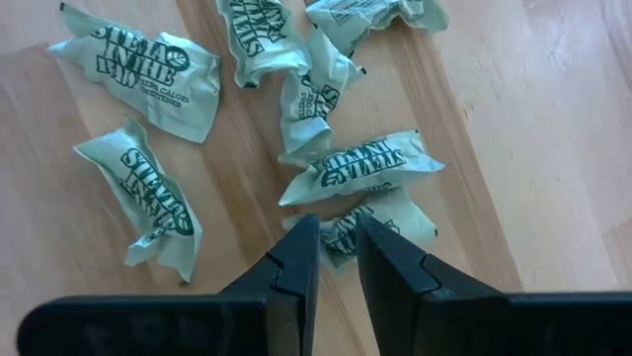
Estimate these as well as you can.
The photo places the spot at pixel [297, 78] at a depth of 4.2 inches.
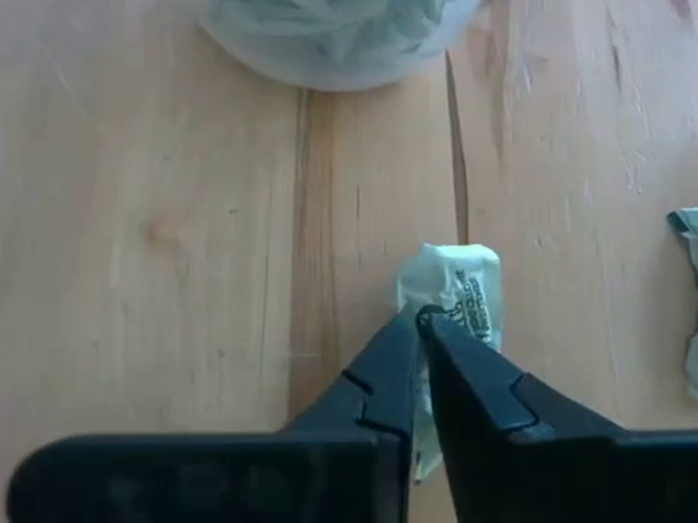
The photo places the spot at pixel [487, 119] at a depth of 5.3 inches.
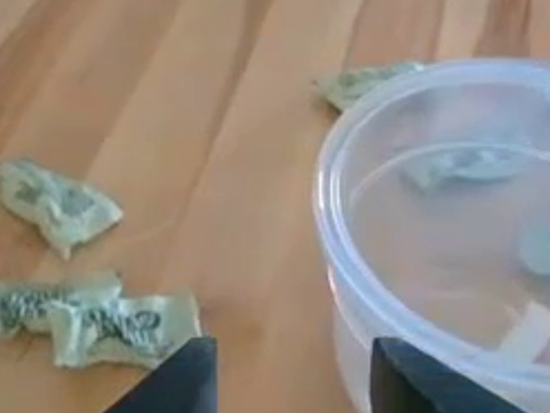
The photo places the spot at pixel [125, 260] at a depth of 10.6 inches.
